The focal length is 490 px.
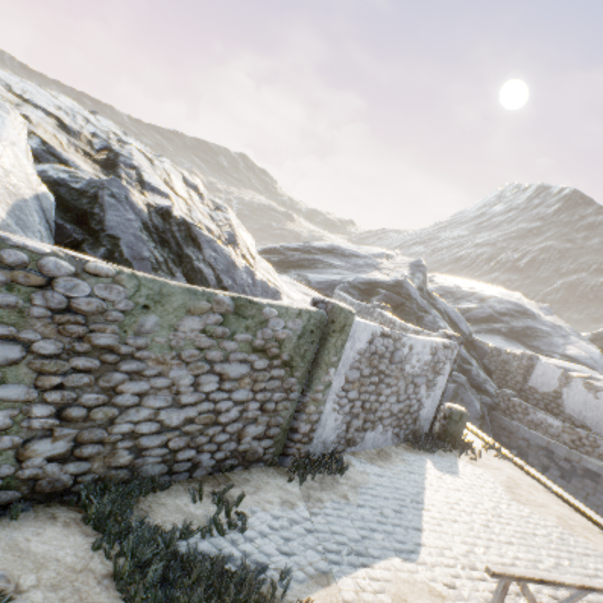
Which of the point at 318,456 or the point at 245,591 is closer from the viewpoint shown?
the point at 245,591

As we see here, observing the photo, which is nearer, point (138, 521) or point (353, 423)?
point (138, 521)

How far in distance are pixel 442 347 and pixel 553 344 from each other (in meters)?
24.3

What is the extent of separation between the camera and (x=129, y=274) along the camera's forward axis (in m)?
6.17

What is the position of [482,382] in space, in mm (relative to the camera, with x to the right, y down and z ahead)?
(8894, 3985, 22621)

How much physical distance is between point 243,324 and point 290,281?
16941 mm

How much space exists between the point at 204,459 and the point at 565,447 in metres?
17.6

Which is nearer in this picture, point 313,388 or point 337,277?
point 313,388

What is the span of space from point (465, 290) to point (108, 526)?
33388mm

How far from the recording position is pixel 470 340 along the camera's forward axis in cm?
2433

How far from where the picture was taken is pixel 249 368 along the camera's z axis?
7.97 meters

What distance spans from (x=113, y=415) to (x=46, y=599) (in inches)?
86.1

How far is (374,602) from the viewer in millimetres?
5868

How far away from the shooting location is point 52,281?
5.57 m

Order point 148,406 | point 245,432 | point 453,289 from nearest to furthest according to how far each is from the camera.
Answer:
point 148,406
point 245,432
point 453,289

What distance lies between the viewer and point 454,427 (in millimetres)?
13699

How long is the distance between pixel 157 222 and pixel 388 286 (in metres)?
16.5

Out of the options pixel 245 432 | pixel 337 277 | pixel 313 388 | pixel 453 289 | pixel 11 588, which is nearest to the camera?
pixel 11 588

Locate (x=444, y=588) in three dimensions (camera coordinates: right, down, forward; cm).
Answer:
(206, 412, 656)

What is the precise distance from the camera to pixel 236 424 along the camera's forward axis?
26.6 feet

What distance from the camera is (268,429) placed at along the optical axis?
870 cm

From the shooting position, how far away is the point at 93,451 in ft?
21.1

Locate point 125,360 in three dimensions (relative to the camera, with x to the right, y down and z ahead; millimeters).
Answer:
(-2158, 771, 6408)
